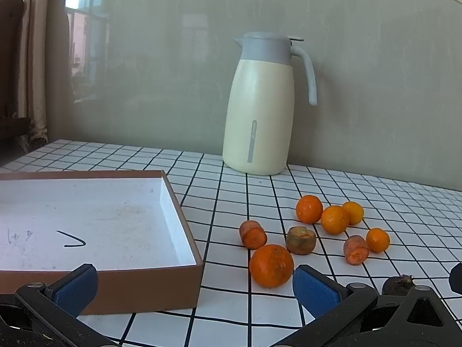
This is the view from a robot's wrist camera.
Input: If pixel size alone were used to judge real size, would that method underestimate or overestimate the large orange @ (272, 262) relative to the cream thermos jug?
Output: Overestimate.
Input: Would the cream thermos jug lead if the cream thermos jug and the large orange @ (272, 262) got reeled in toward the camera together?
Output: No.
